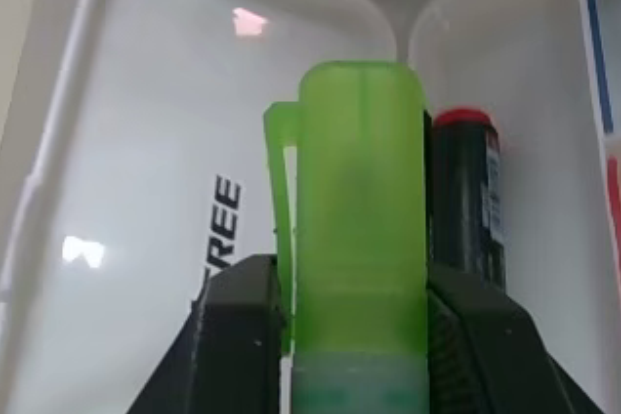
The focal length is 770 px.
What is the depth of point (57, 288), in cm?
16.6
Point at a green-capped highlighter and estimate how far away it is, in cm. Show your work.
Location: (352, 245)
Edge pixels: (294, 380), (427, 377)
Size in the image = sqrt((427 - 294)**2 + (380 - 377)**2) = 133 px
Real size ~ 1.5 cm
Depth = focal length * real size / size in the image = 770 * 1.5 / 133 = 8.7 cm
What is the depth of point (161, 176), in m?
0.183
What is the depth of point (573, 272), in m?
0.176
